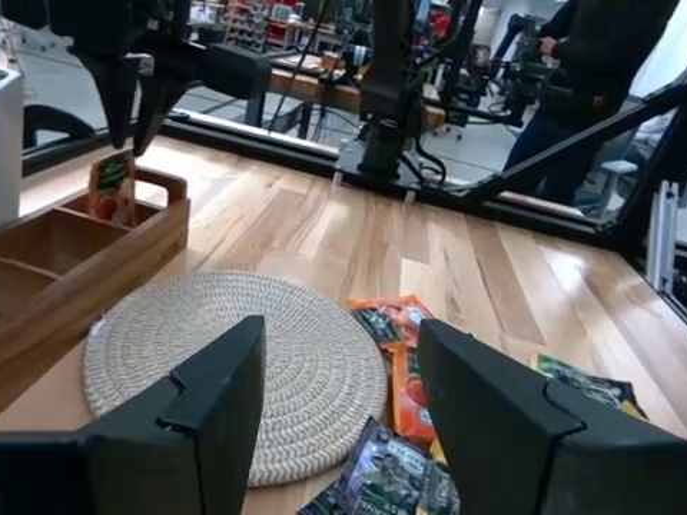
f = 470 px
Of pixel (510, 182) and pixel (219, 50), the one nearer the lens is pixel (219, 50).
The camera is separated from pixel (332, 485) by twenty-four centimetres.
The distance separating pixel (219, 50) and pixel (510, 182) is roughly forty-seven centimetres.
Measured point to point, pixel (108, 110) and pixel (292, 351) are twenty-two centimetres apart.
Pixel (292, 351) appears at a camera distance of thirty-two centimetres.
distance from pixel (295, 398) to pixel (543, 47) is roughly one hundred seventy-five centimetres
